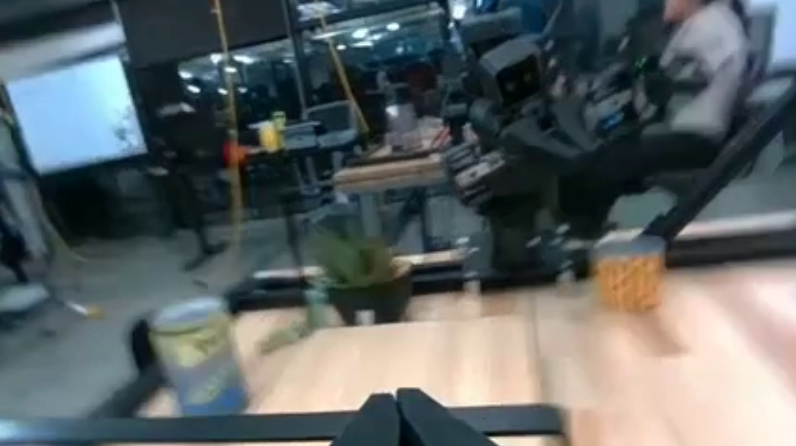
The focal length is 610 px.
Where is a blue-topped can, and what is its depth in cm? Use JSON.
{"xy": [191, 324], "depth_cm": 53.4}
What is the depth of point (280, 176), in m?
4.060
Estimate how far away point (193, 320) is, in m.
0.535
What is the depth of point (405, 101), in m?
2.435
